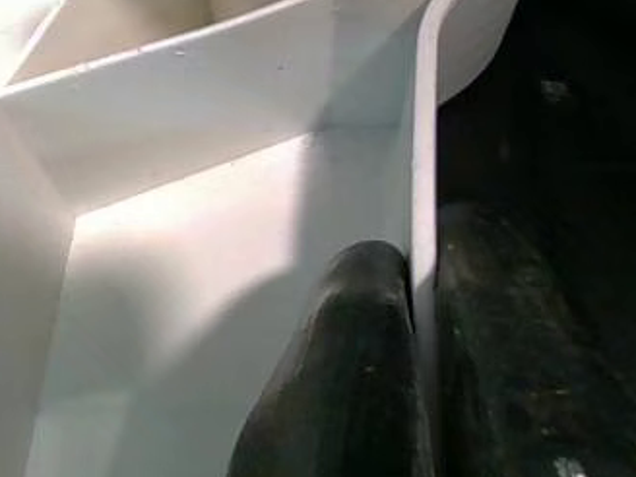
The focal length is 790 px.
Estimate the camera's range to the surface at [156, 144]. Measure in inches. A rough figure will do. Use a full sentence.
From where the picture was taken, the surface at [156, 144] is about 5 inches away.
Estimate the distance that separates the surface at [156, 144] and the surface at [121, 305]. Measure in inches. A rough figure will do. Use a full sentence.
The 3D distance between the surface at [156, 144] and the surface at [121, 305] comes to 1 inch.
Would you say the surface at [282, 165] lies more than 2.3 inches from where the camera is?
yes
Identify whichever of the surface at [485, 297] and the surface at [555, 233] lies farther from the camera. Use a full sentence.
Measured from the camera, the farther of the surface at [485, 297] and the surface at [555, 233] is the surface at [555, 233].
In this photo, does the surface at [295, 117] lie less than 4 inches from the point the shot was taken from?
no
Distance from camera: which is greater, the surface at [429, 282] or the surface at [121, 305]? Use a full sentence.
Between the surface at [429, 282] and the surface at [121, 305], the object deeper in the scene is the surface at [121, 305].
